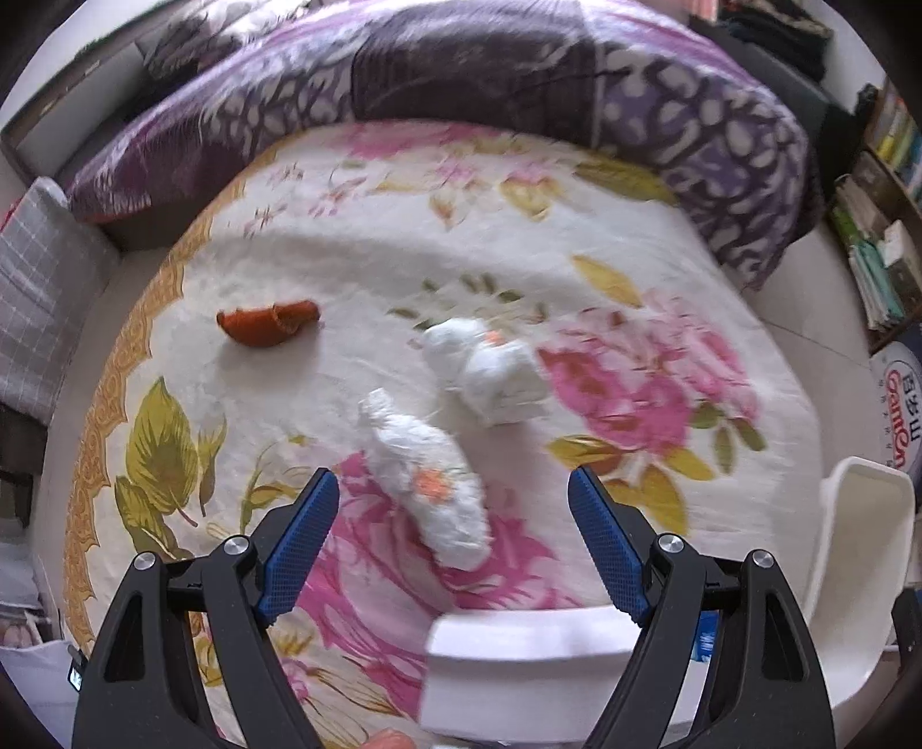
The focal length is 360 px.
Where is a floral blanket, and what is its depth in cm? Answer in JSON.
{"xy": [576, 230], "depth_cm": 20.8}
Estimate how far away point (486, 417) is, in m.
0.15
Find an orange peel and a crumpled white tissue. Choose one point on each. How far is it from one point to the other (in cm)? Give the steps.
Orange peel: at (267, 322), depth ≈ 19.1 cm
Crumpled white tissue: at (423, 484), depth ≈ 14.0 cm
Gap across the image ≈ 12.6 cm
Depth gap = 19.1 − 14.0 = 5.1 cm
Straight-line distance = √(gap across the image² + depth gap²) = √(12.6² + 5.1²) = 13.6 cm
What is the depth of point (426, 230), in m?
0.21
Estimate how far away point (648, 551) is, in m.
0.07
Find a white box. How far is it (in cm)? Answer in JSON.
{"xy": [518, 662], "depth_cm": 10.1}
